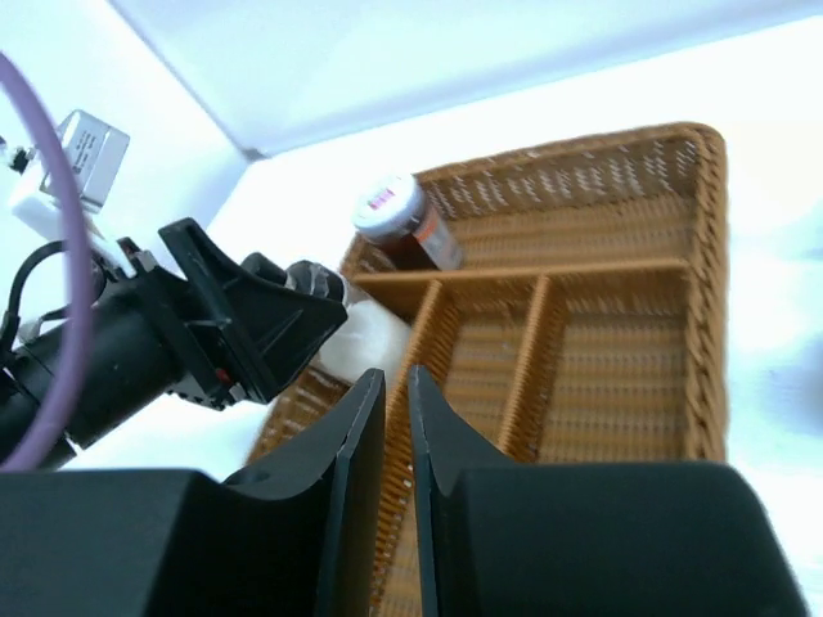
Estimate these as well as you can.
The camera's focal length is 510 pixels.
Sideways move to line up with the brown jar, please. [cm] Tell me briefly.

About 0.7 cm left, I think.

